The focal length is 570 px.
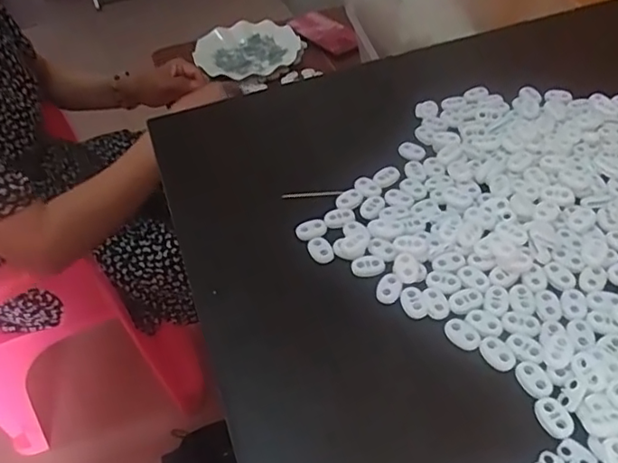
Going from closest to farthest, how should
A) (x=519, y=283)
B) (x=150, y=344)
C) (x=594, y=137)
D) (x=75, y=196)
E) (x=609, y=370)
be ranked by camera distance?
(x=609, y=370), (x=519, y=283), (x=594, y=137), (x=75, y=196), (x=150, y=344)

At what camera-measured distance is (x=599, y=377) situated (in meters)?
0.308

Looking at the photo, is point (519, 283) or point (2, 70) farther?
point (2, 70)

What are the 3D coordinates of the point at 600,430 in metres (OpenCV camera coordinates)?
(0.149, 0.102, 0.290)

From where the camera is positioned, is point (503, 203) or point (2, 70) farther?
point (2, 70)

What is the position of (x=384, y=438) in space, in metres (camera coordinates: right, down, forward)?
(0.064, 0.176, 0.485)

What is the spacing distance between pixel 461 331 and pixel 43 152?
2.501 ft

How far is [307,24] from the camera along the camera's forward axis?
106.7 centimetres

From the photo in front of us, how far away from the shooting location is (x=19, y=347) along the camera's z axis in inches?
37.56

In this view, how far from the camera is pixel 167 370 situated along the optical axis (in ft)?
3.453

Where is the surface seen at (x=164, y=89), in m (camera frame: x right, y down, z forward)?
(-0.235, -0.231, 0.928)

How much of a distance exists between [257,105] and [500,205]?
0.881 feet

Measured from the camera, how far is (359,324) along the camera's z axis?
44.1 cm

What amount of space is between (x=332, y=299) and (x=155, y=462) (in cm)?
77.8

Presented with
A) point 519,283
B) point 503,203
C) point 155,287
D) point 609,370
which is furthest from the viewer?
point 155,287

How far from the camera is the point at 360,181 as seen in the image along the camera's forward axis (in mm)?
439

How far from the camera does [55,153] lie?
920 mm

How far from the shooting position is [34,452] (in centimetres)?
111.2

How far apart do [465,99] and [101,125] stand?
769 mm

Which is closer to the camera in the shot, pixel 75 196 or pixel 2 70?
pixel 75 196

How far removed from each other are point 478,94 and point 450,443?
0.304m

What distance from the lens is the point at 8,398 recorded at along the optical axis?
103.1cm

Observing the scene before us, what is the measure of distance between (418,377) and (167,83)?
2.185 ft
